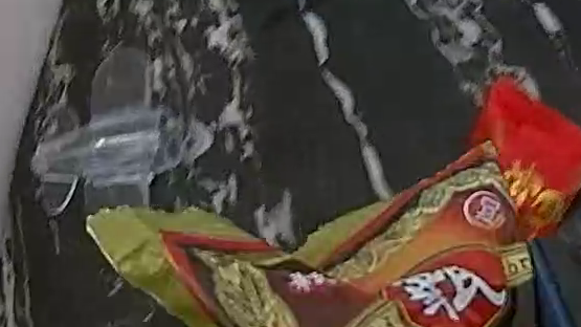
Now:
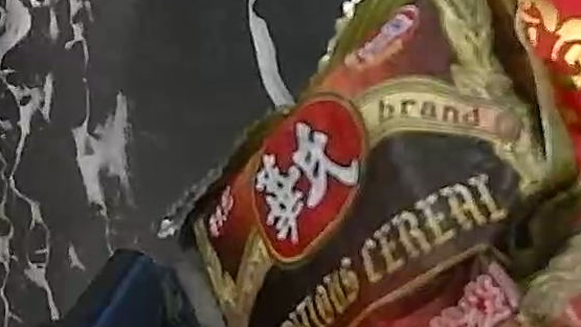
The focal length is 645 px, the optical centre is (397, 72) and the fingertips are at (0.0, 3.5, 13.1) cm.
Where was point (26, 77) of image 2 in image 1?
[214, 175]
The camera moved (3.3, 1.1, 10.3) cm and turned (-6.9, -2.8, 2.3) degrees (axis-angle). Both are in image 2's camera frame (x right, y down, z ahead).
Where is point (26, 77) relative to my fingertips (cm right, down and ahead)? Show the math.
In image 1: (214, 175)
Lens distortion: too large to triangulate
Estimated depth ≈ 13.7 cm
Right of the camera ≈ -8.9 cm
Down from the camera ≈ 0.1 cm
From the fingertips = (right, down, depth) - fingertips = (-8.9, 0.1, 13.7) - (0.0, 3.5, 13.1) = (-8.9, -3.4, 0.6) cm
Between the fingers? no
